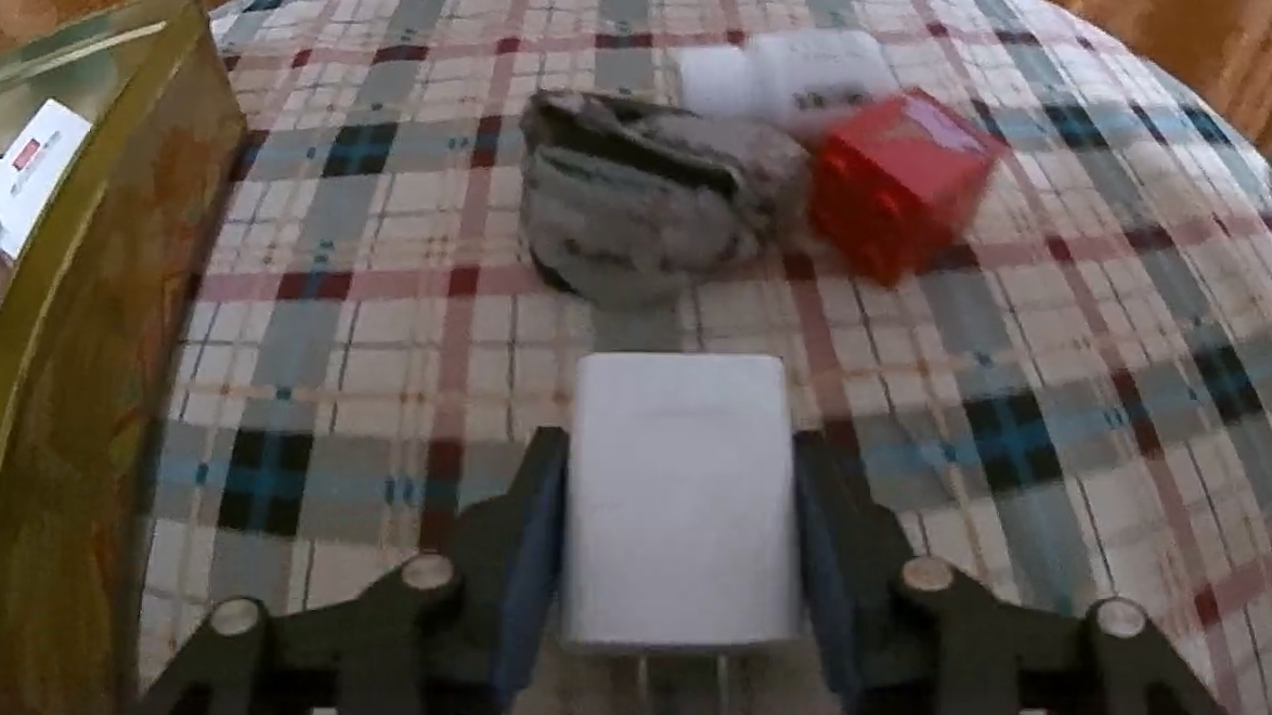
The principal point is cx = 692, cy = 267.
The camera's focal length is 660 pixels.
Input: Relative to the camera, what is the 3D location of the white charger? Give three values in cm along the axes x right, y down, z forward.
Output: (0.1, 3.7, 9.7)
